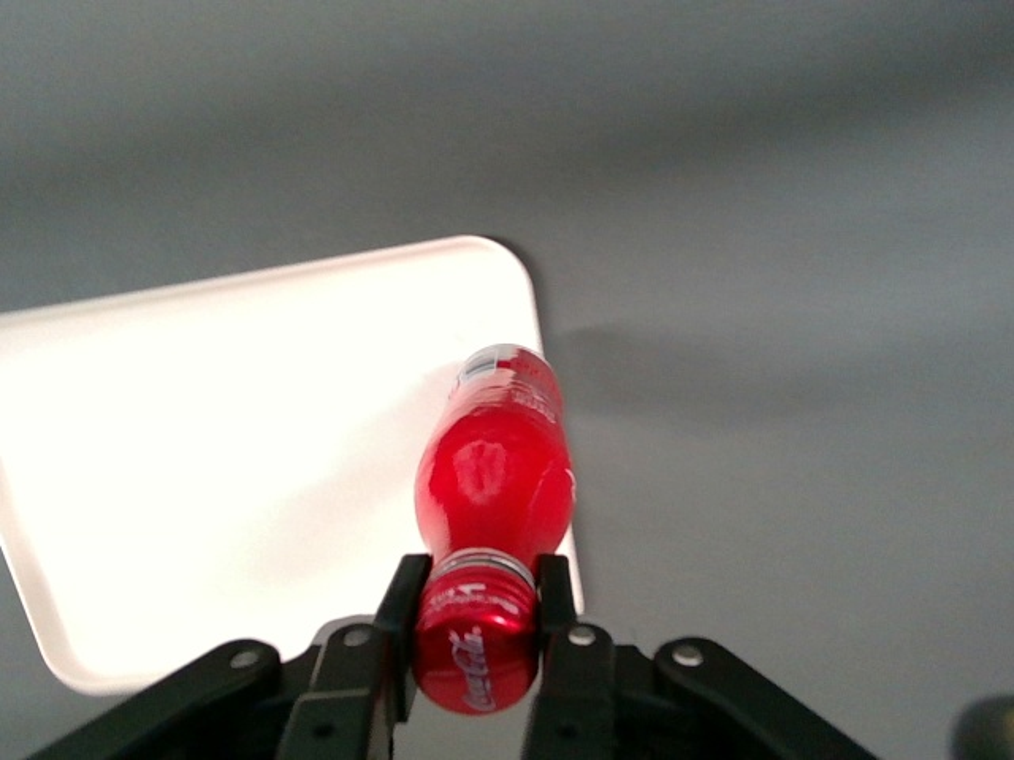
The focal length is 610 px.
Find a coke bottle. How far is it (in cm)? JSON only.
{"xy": [495, 478], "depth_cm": 16.1}
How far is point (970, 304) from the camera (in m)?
0.347
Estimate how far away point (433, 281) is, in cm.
35.6
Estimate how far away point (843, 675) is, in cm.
40.3
